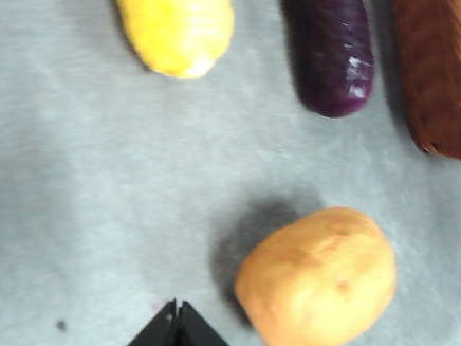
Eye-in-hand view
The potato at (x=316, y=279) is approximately 0.08 m in width.
